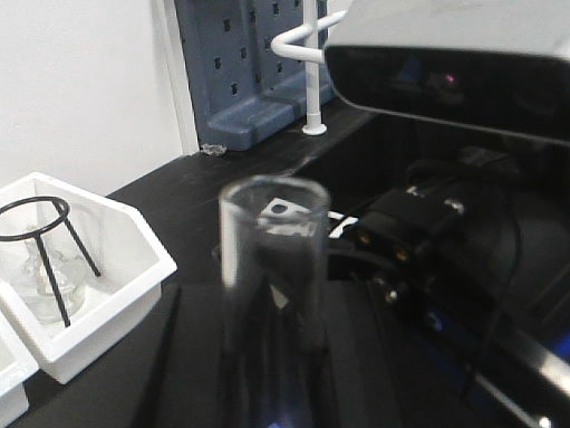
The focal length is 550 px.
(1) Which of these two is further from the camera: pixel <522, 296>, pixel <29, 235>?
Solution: pixel <29, 235>
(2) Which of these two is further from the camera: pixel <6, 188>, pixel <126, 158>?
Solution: pixel <126, 158>
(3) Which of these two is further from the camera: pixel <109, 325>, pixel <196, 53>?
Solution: pixel <196, 53>
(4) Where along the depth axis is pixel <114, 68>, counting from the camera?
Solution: 80 centimeters
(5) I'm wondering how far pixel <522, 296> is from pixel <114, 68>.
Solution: 74 centimeters
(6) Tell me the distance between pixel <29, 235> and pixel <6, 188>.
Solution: 16 centimeters
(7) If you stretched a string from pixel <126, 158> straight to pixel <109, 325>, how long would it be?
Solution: 38 centimeters
